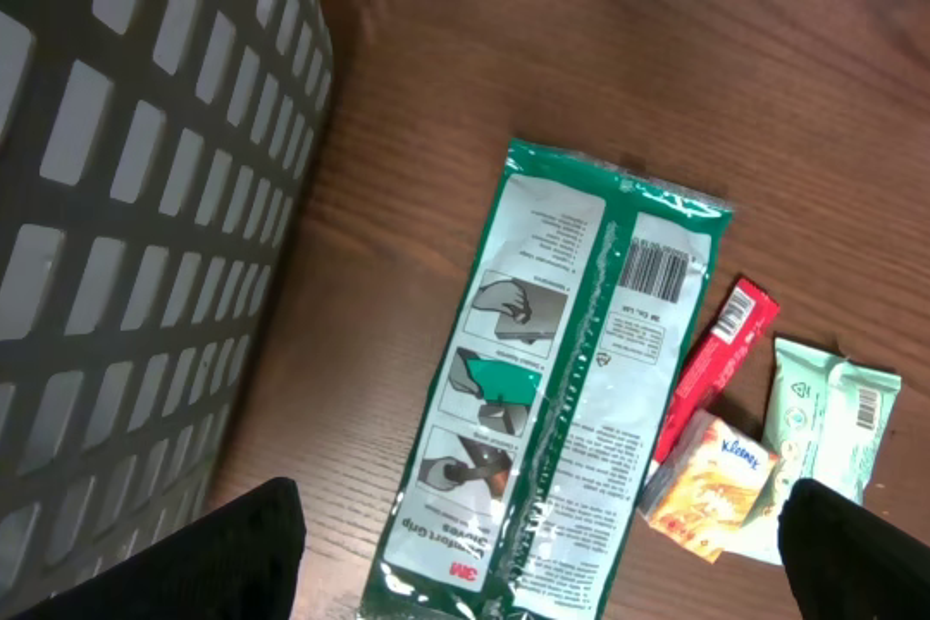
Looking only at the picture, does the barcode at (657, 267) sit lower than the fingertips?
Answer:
No
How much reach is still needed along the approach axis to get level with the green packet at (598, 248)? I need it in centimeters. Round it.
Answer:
24 cm
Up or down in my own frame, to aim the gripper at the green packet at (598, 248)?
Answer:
Down
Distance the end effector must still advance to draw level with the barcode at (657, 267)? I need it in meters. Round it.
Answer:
0.24 m
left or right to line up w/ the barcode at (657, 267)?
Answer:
Right
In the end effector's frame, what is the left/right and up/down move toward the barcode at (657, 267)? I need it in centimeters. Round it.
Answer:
Right: 7 cm; down: 5 cm
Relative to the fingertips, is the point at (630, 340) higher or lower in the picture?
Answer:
Higher
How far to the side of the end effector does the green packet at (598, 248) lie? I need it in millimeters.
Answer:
Right: 34 mm
